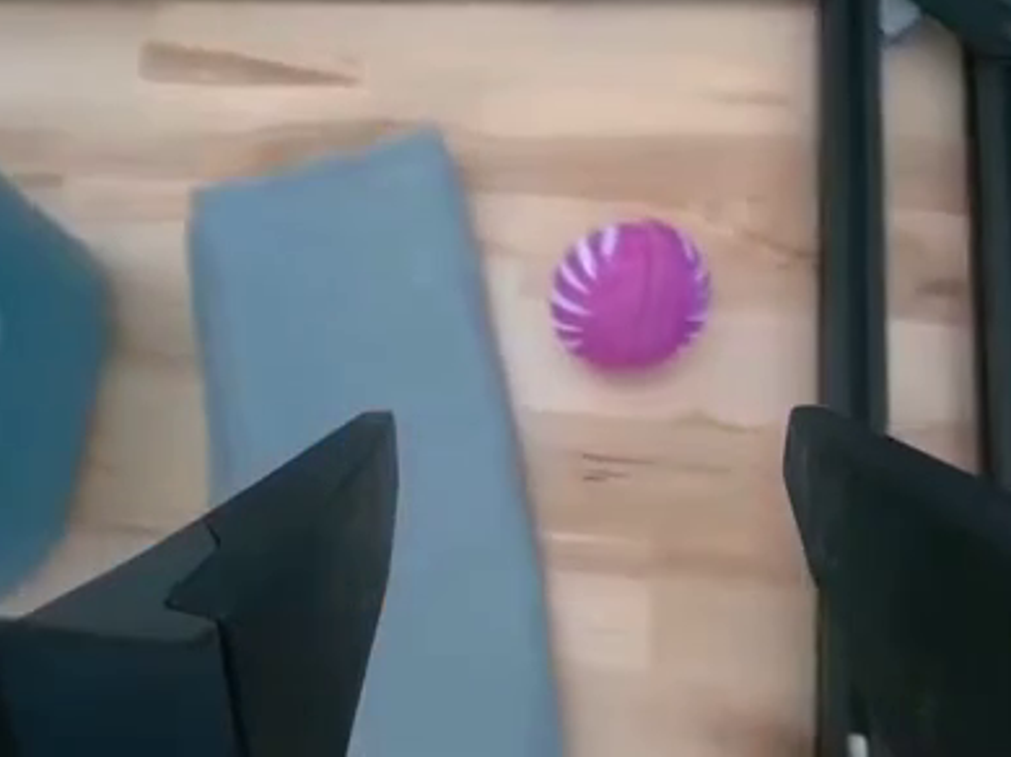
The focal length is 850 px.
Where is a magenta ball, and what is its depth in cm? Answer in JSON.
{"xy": [633, 281], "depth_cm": 27.8}
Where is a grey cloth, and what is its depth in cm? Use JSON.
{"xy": [340, 307], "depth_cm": 31.2}
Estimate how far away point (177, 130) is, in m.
0.37
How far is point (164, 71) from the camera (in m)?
0.38
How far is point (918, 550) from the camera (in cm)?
7.7
